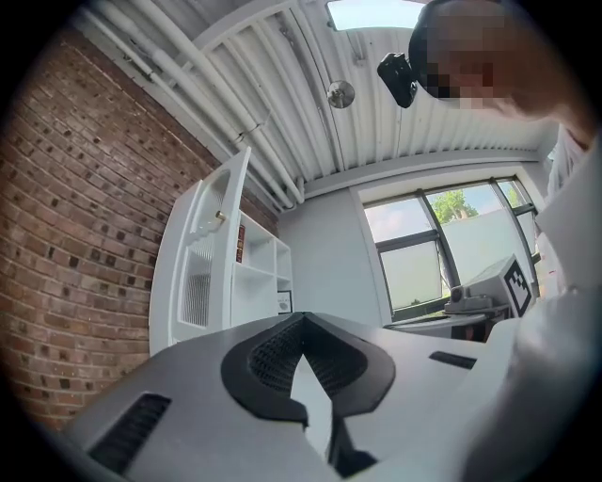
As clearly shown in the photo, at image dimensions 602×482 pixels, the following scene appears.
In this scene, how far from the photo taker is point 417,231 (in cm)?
156.8

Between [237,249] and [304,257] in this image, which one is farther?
[304,257]

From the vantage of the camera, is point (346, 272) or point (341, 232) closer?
point (346, 272)

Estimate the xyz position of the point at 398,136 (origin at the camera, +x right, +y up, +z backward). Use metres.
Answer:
(1.123, 1.223, -1.220)

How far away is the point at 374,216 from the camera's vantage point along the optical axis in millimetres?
1843

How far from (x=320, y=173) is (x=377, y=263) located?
1.335 meters

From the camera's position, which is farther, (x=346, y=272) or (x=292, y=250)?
(x=292, y=250)

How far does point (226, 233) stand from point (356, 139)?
1.712 m

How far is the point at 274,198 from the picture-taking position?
1.620 metres

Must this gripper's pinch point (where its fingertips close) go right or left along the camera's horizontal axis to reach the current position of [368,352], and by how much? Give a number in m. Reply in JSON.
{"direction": "right", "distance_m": 0.024}

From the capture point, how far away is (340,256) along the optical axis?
4.931 ft

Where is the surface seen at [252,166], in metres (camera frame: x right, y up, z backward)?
(-0.430, 0.680, -1.149)

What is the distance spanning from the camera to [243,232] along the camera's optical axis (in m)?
0.875

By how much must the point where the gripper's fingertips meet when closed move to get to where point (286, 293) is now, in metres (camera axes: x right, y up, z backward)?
(-0.134, -0.399, -1.101)

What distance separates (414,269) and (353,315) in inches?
39.06

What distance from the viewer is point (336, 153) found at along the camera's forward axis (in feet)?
4.943

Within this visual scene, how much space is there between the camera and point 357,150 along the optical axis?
1.451m

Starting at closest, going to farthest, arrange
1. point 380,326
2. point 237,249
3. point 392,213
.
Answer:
point 237,249 < point 380,326 < point 392,213

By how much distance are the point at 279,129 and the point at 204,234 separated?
4.520 ft

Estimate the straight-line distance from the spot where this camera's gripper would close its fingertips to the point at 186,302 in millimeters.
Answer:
441

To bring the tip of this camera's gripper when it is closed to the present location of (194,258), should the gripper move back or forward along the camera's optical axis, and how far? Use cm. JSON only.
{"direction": "forward", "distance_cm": 27.9}

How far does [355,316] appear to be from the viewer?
1.245m

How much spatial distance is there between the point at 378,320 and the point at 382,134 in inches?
77.94

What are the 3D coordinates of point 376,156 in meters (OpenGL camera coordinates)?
(0.963, 1.085, -1.522)

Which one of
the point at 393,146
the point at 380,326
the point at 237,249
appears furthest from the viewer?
the point at 393,146

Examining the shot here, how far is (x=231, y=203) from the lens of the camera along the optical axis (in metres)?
0.348

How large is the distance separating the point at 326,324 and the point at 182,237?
1.897 ft
